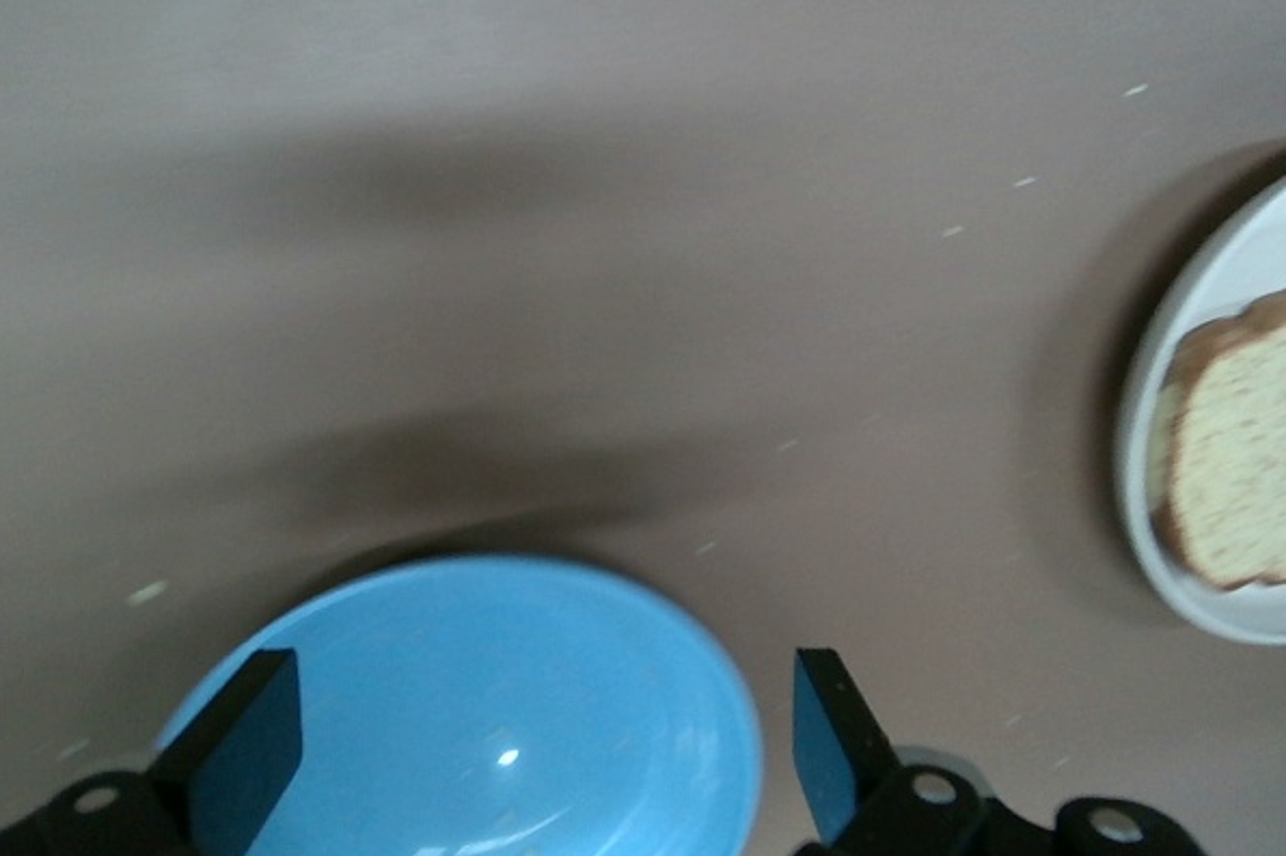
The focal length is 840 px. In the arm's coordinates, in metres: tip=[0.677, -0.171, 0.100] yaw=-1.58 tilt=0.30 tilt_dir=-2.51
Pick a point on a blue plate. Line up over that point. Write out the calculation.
Blue plate: pixel (505, 706)
Spot straight below the gripper: (507, 437)
Offset right in the picture ~ -0.007 m
Offset up in the picture ~ -0.097 m
Picture right, in the arm's axes = (cos(yaw), sin(yaw)) = (cos(-1.58), sin(-1.58)) = (-0.009, -1.000)
Picture up, in the arm's axes = (-sin(yaw), cos(yaw)) = (1.000, -0.009)
Move = offset right * picture right + offset up * picture up = -0.007 * (-0.009, -1.000) + (-0.097) * (1.000, -0.009) = (-0.097, 0.008) m
New position = tip + move = (0.677, -0.171) + (-0.097, 0.008) = (0.580, -0.163) m
Length of the move = sqrt((-0.097)**2 + 0.008**2) = 0.097 m
Lined up before moving (within 0.02 m)? 0.097 >= 0.02, so no
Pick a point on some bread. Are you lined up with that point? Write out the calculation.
Bread: pixel (1215, 471)
Spot straight below the gripper: (507, 437)
Offset right in the picture ~ 0.251 m
Offset up in the picture ~ -0.030 m
Picture right, in the arm's axes = (cos(yaw), sin(yaw)) = (cos(-1.58), sin(-1.58)) = (-0.009, -1.000)
Picture up, in the arm's axes = (-sin(yaw), cos(yaw)) = (1.000, -0.009)
Move = offset right * picture right + offset up * picture up = 0.251 * (-0.009, -1.000) + (-0.030) * (1.000, -0.009) = (-0.032, -0.251) m
New position = tip + move = (0.677, -0.171) + (-0.032, -0.251) = (0.645, -0.422) m
Length of the move = sqrt((-0.032)**2 + (-0.251)**2) = 0.253 m
Lined up (within 0.02 m)? 0.253 >= 0.02, so no
